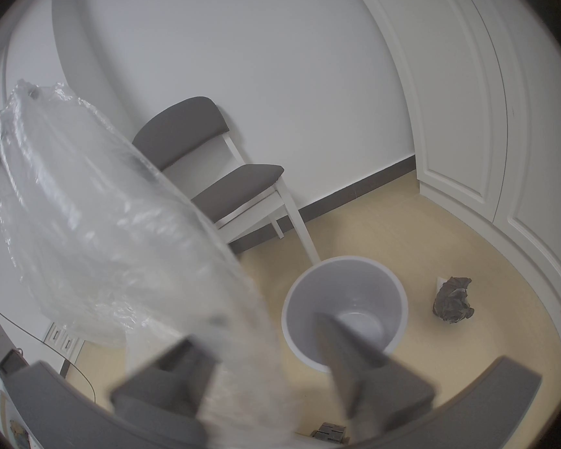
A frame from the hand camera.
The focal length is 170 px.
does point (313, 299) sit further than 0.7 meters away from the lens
no
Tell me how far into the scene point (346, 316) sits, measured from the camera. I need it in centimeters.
44.6 centimeters
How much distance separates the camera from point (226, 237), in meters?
0.396 meters
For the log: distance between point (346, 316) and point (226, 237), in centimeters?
41.3 centimeters
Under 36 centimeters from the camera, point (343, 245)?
no
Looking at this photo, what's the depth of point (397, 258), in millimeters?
525 millimeters
